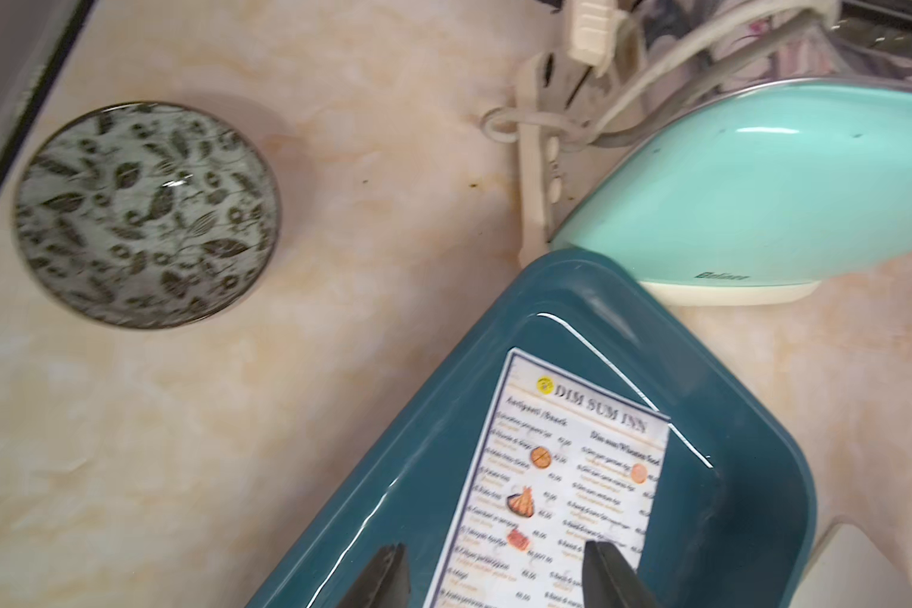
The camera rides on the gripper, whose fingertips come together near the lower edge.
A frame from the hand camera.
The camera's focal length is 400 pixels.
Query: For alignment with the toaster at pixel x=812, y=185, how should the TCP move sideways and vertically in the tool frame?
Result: 154 millimeters right, 65 millimeters up.
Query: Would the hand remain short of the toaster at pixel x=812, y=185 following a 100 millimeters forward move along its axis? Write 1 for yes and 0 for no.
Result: 1
